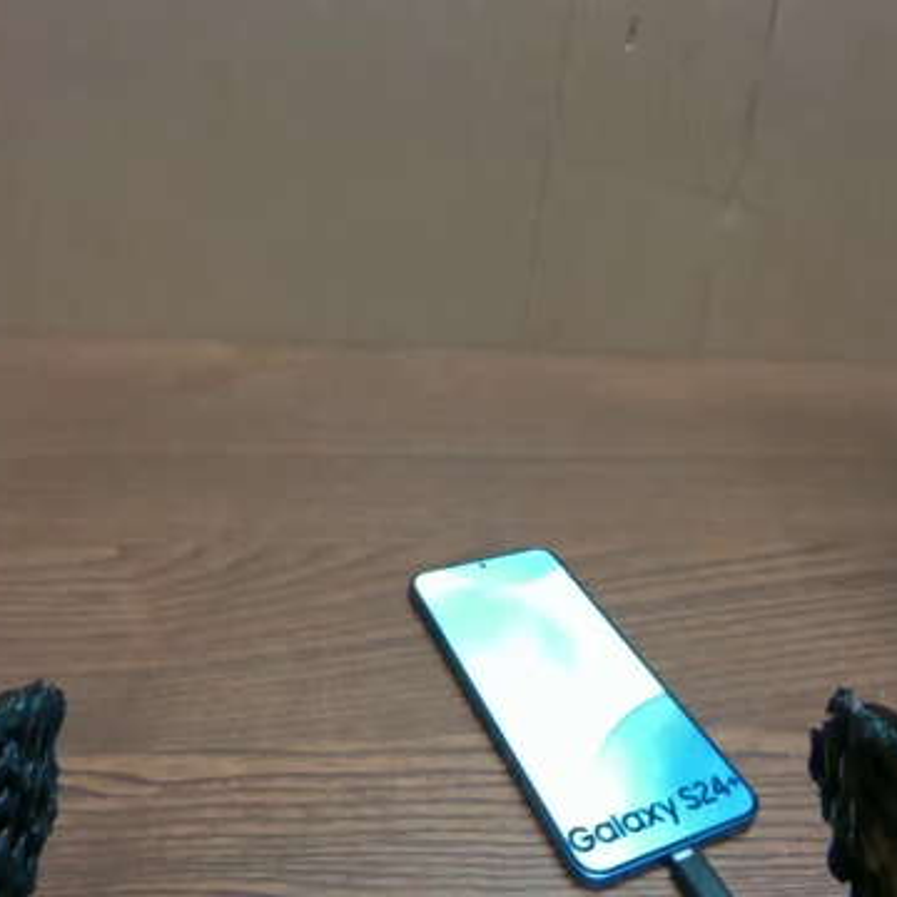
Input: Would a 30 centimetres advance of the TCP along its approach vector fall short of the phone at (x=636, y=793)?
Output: nope
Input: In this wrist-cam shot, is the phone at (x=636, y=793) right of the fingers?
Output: yep
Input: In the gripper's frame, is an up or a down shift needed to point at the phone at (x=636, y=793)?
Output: down
